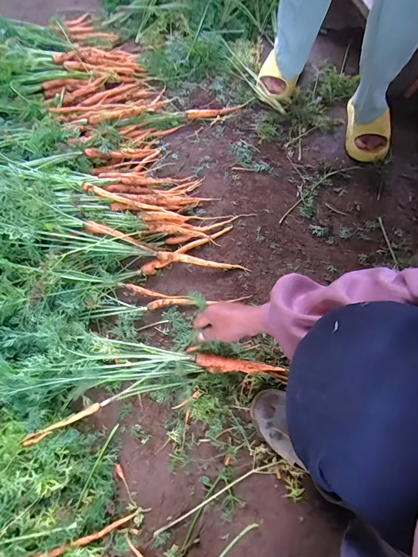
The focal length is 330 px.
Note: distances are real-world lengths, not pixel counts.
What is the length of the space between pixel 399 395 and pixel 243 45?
117.2 cm

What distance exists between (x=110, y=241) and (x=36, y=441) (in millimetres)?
392

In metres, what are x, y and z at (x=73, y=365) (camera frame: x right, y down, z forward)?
(-0.245, 0.158, 0.604)

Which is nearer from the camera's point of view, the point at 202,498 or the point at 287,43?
the point at 202,498

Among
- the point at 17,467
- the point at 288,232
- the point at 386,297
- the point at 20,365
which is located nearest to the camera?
the point at 386,297

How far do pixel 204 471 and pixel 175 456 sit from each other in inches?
2.18

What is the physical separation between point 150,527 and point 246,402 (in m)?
0.249

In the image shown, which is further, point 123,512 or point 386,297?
point 123,512

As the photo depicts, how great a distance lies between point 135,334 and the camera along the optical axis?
2.196 ft

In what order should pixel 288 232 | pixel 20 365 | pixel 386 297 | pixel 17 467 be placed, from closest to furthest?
pixel 386 297
pixel 17 467
pixel 20 365
pixel 288 232

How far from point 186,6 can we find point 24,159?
31.08 inches

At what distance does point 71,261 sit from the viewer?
69.3 centimetres

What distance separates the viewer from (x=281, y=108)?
3.056ft

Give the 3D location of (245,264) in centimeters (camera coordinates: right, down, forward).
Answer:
(8.2, -3.2, 74.3)

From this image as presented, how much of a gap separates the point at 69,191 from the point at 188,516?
0.655 meters

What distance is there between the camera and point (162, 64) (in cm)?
102.2

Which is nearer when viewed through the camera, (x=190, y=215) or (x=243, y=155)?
(x=190, y=215)

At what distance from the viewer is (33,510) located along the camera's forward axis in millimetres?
520

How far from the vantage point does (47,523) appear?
0.499m

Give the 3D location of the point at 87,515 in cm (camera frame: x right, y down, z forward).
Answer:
(-19.3, 37.7, 53.1)

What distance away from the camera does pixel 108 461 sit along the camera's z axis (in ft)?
1.880

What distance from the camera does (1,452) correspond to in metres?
0.538

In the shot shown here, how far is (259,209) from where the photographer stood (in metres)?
0.814
